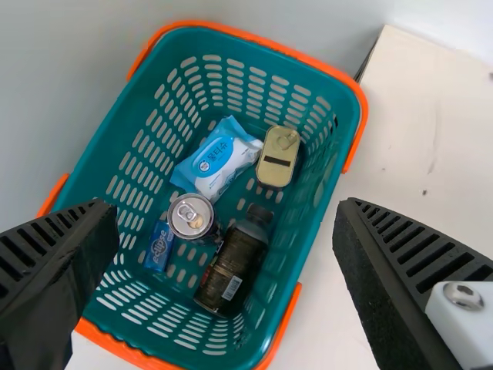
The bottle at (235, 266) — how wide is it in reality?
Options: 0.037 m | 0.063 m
0.063 m
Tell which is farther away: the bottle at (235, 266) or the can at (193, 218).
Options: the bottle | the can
the bottle
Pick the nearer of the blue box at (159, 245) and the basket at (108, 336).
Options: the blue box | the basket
the basket
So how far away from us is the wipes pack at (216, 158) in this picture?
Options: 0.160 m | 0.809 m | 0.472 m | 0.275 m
0.472 m
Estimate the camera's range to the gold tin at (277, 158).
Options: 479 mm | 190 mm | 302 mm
479 mm
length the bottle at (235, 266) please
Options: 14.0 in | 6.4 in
6.4 in
